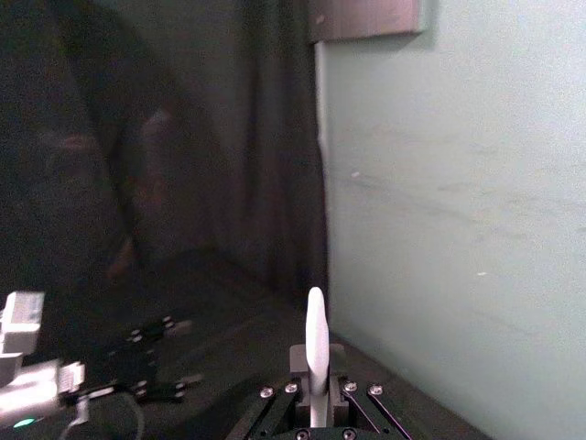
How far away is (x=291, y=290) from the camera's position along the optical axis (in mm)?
1072

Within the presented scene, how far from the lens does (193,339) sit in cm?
64.1

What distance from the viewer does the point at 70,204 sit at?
75.0 cm

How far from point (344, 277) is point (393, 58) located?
0.582 metres

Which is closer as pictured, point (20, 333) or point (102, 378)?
point (20, 333)

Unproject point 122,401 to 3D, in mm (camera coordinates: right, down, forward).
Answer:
(-250, 264, 524)

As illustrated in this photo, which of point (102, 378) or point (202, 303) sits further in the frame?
point (202, 303)

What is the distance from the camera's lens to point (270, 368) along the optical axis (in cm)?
57.5

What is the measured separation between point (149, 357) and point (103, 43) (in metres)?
0.594

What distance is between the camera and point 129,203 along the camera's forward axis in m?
0.825

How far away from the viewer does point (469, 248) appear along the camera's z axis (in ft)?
2.369

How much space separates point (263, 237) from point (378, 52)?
0.536m

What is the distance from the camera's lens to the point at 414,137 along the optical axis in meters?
0.738

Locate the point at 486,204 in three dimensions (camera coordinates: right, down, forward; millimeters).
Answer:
(363, -30, 670)

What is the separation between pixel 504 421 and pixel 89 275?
3.227 ft

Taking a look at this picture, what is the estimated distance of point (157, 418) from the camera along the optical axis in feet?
1.633

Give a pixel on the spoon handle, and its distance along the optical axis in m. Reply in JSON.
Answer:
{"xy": [315, 353], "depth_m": 0.146}

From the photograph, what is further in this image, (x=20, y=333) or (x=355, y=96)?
(x=355, y=96)
